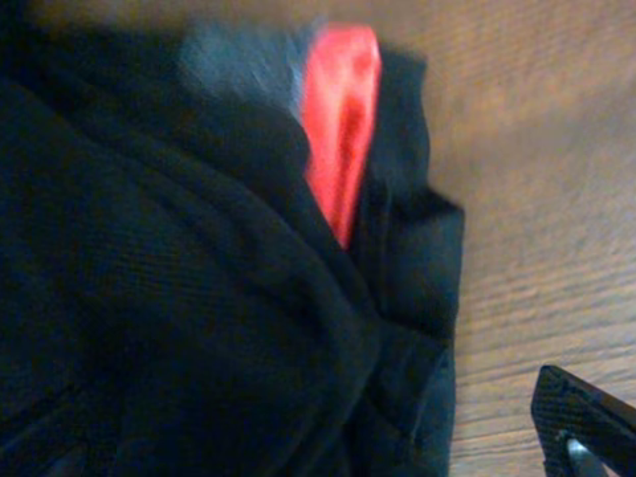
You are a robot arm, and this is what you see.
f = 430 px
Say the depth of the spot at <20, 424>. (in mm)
69
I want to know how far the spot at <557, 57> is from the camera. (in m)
0.119
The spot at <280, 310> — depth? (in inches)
5.1
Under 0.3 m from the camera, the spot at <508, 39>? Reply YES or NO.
YES
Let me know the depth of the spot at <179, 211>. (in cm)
13.1
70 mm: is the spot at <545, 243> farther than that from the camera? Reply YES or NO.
YES
